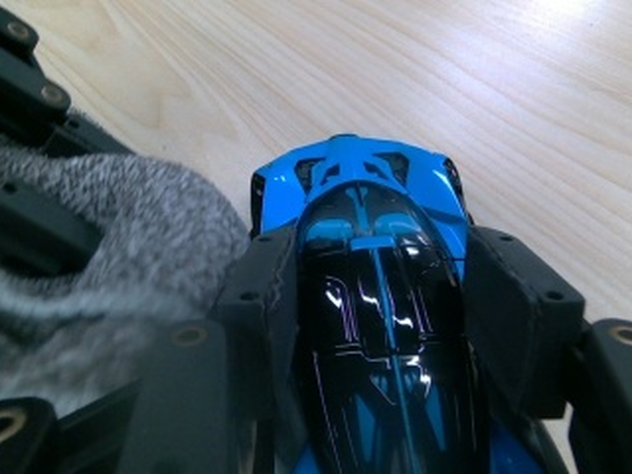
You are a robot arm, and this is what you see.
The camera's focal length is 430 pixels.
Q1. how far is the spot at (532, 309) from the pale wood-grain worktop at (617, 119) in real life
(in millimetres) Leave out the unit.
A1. 164

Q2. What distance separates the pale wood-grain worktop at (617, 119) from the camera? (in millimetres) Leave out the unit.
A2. 179

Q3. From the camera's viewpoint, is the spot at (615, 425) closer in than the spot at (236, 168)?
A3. yes

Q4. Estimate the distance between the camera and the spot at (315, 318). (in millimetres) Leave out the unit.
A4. 86

